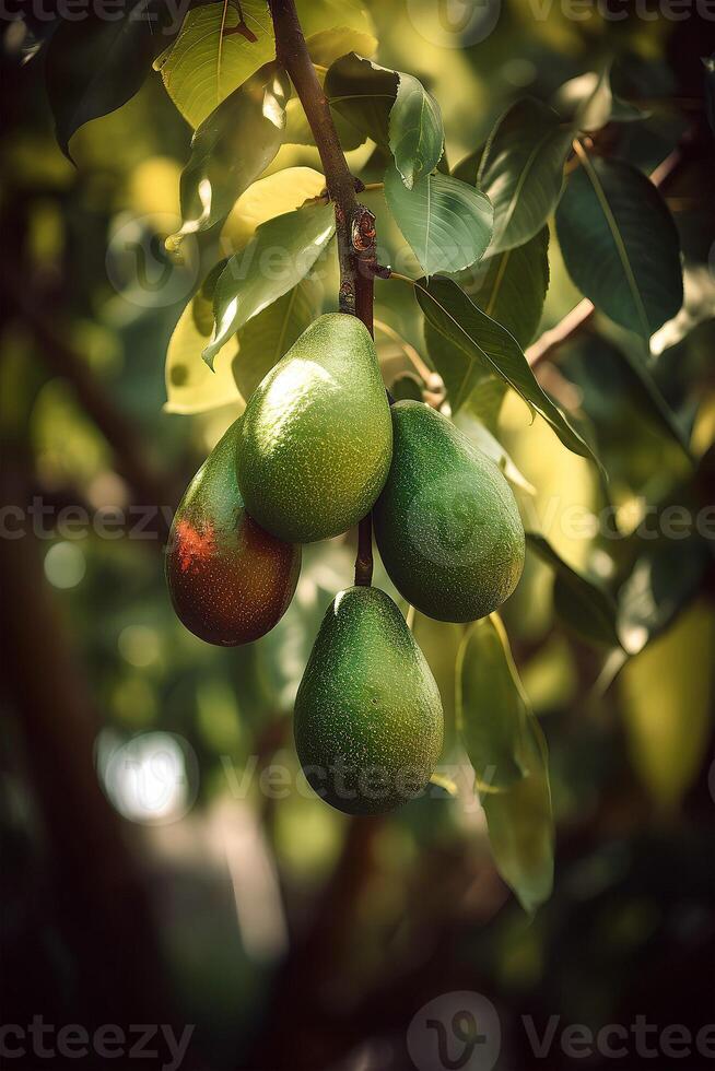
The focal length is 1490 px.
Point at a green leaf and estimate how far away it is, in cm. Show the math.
Location: (525, 824)
Edge pixels: (525, 909), (531, 715)
Size in the image = sqrt((531 - 525)^2 + (909 - 715)^2) = 194 px
True size: about 10.9 cm
Distance from the camera = focal length * true size / size in the image = 1490 * 10.9 / 194 = 83.7 cm
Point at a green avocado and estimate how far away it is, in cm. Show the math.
Location: (317, 435)
Edge pixels: (293, 540), (343, 313)
Size in the image = sqrt((343 - 293)^2 + (540 - 313)^2) = 232 px
True size: about 9.9 cm
Distance from the camera = focal length * true size / size in the image = 1490 * 9.9 / 232 = 63.6 cm
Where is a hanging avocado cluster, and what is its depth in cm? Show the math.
Location: (319, 496)
Edge pixels: (315, 321), (381, 811)
Size in the image = sqrt((381 - 315)^2 + (811 - 321)^2) = 494 px
True size: about 21.7 cm
Distance from the camera = focal length * true size / size in the image = 1490 * 21.7 / 494 = 65.5 cm
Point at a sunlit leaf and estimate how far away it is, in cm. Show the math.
Location: (482, 353)
Edge pixels: (414, 287), (592, 456)
Size in the image = sqrt((592 - 414)^2 + (456 - 287)^2) = 245 px
True size: about 11.0 cm
Distance from the camera = focal length * true size / size in the image = 1490 * 11.0 / 245 = 66.9 cm
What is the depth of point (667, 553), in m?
1.061
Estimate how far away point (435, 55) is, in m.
1.251
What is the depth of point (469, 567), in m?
0.653
